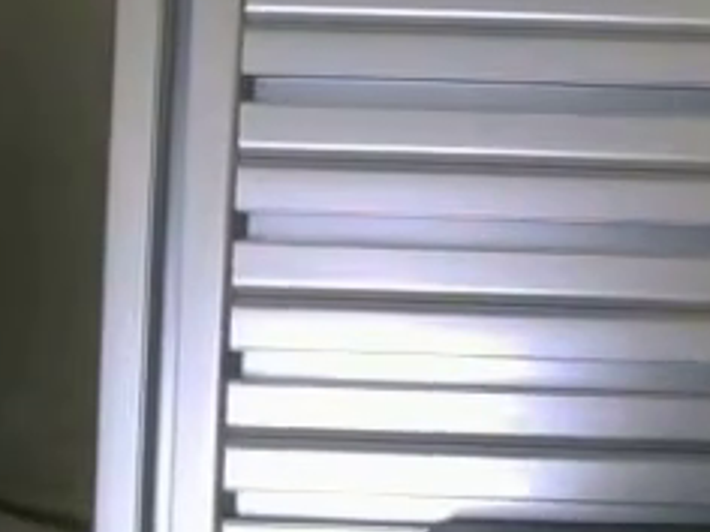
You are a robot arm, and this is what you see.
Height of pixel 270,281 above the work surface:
0.0 cm
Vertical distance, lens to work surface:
33.6 cm
